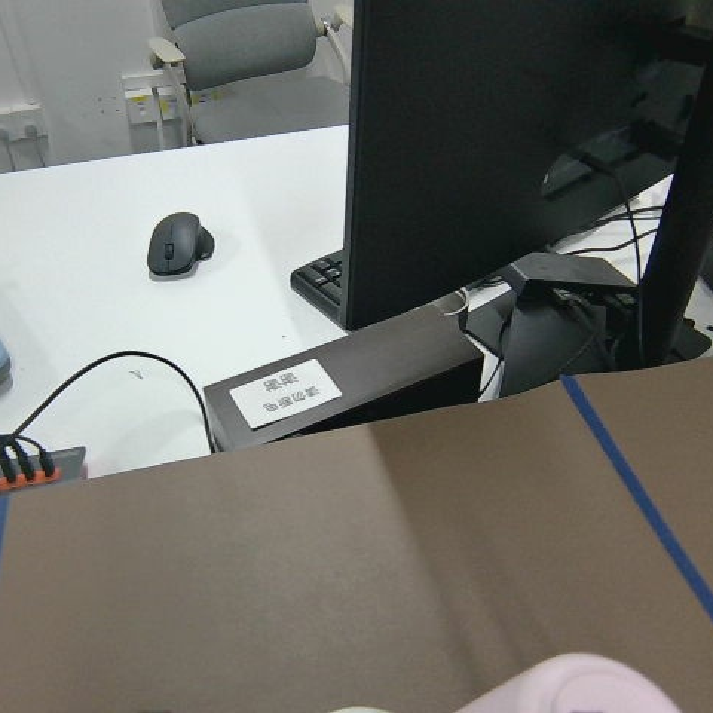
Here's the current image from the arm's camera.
If someone said the mouse is to the right of the monitor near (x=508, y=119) in this photo, would they be right?
Answer:
no
Which way would a fan aimed from the mouse at the monitor push the air, right or left as seen by the camera?
Answer:
right
If a second camera were placed far out along the first camera's view direction, facing back at it, which object would it see as more distant, the mouse or the monitor?
Answer:
the monitor
